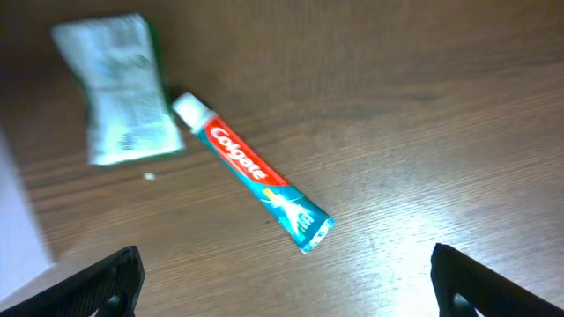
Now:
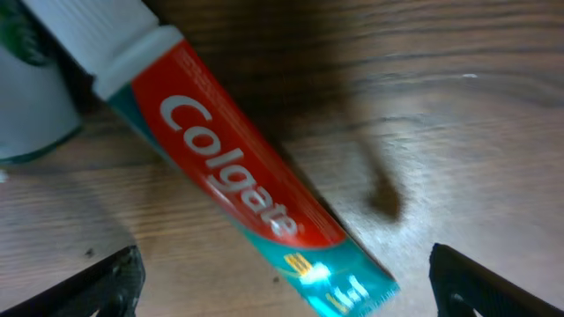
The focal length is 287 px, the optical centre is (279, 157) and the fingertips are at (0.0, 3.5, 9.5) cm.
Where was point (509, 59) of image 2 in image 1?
[339, 102]
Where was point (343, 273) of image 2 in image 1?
[293, 202]
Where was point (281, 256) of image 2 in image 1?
[260, 190]
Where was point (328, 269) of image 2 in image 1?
[284, 198]
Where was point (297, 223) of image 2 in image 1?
[264, 173]
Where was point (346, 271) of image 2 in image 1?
[295, 201]
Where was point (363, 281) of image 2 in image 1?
[308, 210]
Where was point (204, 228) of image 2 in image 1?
[229, 194]
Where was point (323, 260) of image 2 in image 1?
[280, 192]
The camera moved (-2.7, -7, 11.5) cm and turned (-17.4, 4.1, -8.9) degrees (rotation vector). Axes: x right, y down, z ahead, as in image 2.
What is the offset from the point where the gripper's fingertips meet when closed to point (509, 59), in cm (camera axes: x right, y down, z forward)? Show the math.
In image 1: (339, 102)
Lens distortion: small
Corrected for the turn = (339, 102) rotated by (17.4, -4.1, 8.9) degrees = (339, 15)
Disparity in x = 339 - 509 = -170 px
Pixels from centre = 339 - 279 = 60 px
Depth = (focal length × move right - pixels from centre × move ahead) / disparity = (287 × (-2.7) - 60 × 11.5) / (-170) = (-774.9 - 690) / (-170) = -1464.9 / (-170) = 8.6 cm
Right of the camera = (x - centre x) × depth / focal length = (509 - 279) × 8.6 / 287 = 6.9 cm
Down from the camera = (y - centre y) × depth / focal length = (59 - 157) × 8.6 / 287 = -2.9 cm
Offset = (right, down, depth) - fingertips = (6.9, -2.9, 8.6) - (0.0, 3.5, 9.5) = (6.9, -6.4, -0.9) cm
Between the fingers? no
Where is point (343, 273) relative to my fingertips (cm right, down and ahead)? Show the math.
In image 1: (293, 202)
Lens distortion: small
Corrected for the turn = (293, 202) rotated by (17.4, -4.1, 8.9) degrees = (272, 114)
Disparity in y = 114 - 273 = -159 px
Pixels from centre = 114 - 157 = -43 px
Depth = (focal length × move down - pixels from centre × move ahead) / disparity = (287 × (-7) - (-43) × 11.5) / (-159) = (-2009 - (-494.5)) / (-159) = -1514.5 / (-159) = 9.5 cm
Right of the camera = (x - centre x) × depth / focal length = (343 - 279) × 9.5 / 287 = 2.1 cm
Down from the camera = (y - centre y) × depth / focal length = (273 - 157) × 9.5 / 287 = 3.8 cm
Offset = (right, down, depth) - fingertips = (2.1, 3.8, 9.5) - (0.0, 3.5, 9.5) = (2.1, 0.3, 0.0) cm
Between the fingers? maybe
